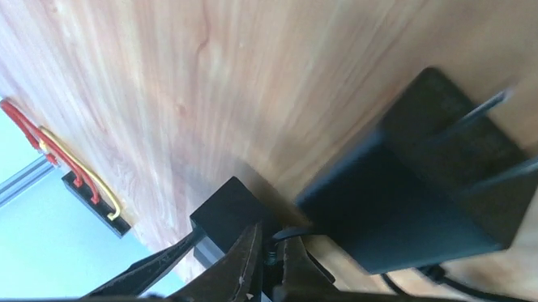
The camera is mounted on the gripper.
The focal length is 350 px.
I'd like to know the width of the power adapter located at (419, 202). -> 3.6 centimeters.
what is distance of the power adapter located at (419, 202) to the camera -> 7.6 centimeters.
